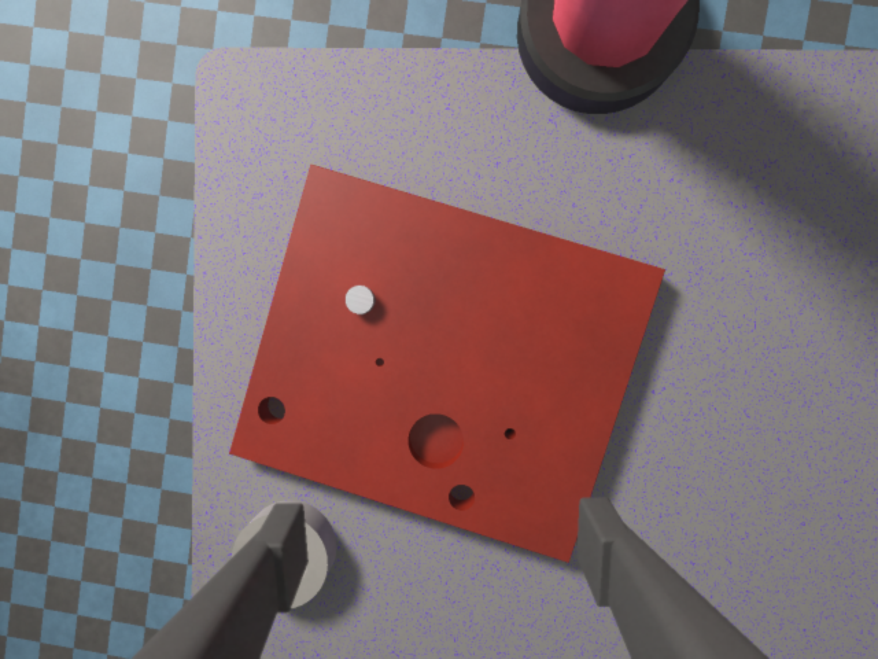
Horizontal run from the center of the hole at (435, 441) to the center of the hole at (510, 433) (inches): 1.6 in
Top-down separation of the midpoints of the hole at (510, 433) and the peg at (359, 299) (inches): 4.2 in
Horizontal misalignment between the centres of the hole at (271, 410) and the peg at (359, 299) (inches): 3.1 in
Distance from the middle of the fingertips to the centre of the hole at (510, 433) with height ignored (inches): 1.3 in
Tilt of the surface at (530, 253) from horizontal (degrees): 0 deg
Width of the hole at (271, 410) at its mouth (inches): 0.6 in
